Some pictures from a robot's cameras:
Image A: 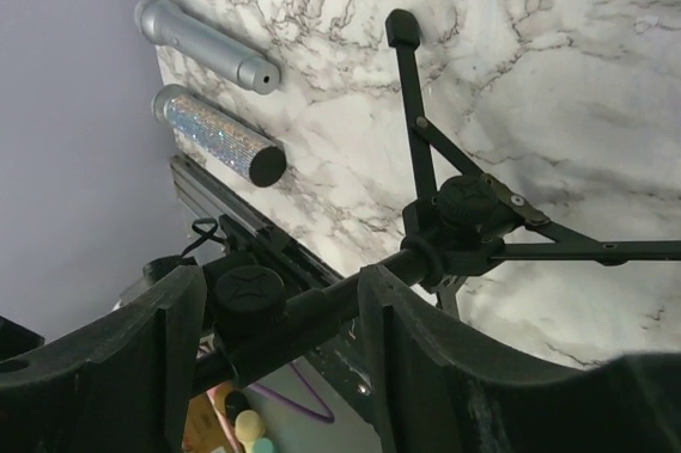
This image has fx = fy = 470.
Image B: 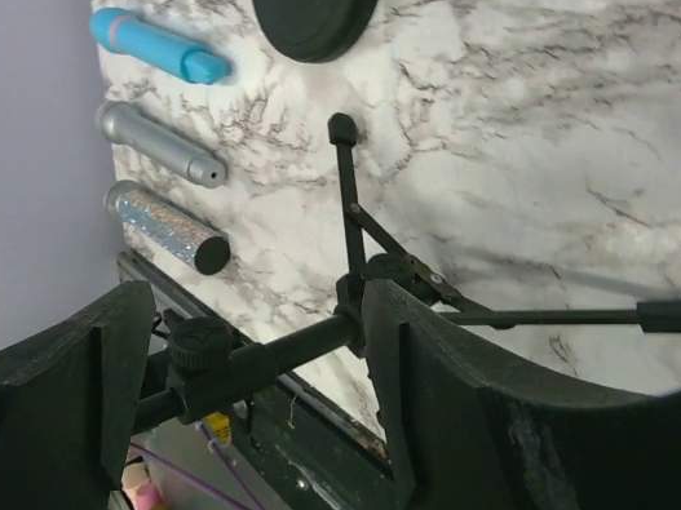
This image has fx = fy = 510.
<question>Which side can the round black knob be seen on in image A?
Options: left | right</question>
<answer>right</answer>
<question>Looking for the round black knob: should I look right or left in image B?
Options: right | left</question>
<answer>left</answer>
